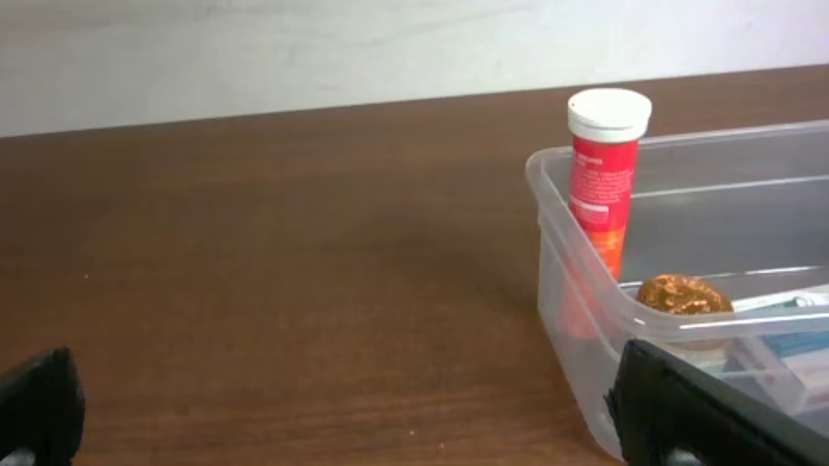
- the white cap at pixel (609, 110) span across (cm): 3.4
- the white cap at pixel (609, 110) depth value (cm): 24.2
